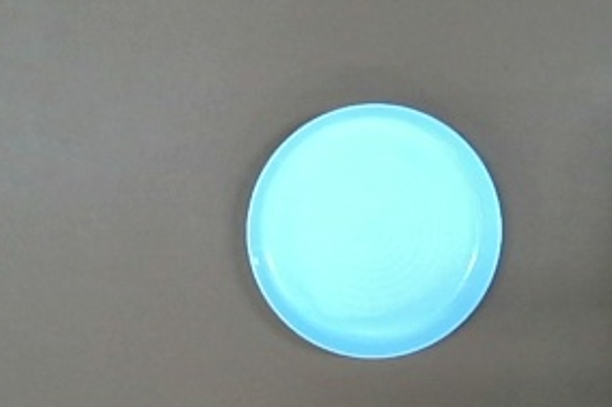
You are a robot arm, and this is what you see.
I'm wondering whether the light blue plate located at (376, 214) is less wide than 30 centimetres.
yes
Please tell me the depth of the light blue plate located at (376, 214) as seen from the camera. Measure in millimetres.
Somewhere near 622 millimetres.
